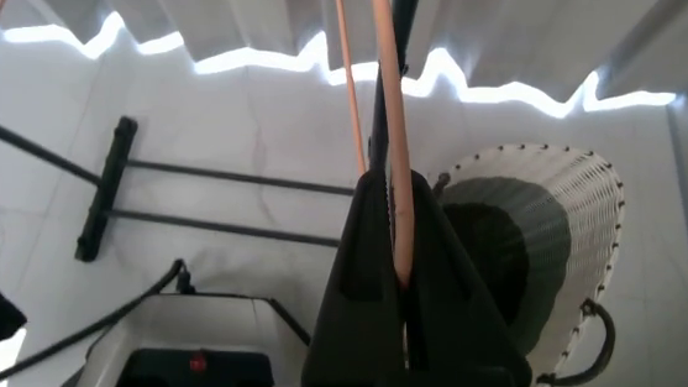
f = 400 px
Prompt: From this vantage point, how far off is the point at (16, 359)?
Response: The camera is 98.5cm from the point at (16, 359).

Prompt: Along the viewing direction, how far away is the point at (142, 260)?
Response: About 105.5cm from the camera.

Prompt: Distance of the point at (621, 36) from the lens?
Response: Around 87.0cm.

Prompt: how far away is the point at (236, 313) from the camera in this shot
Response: Roughly 77.0cm.

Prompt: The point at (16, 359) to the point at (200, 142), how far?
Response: ~69.0cm

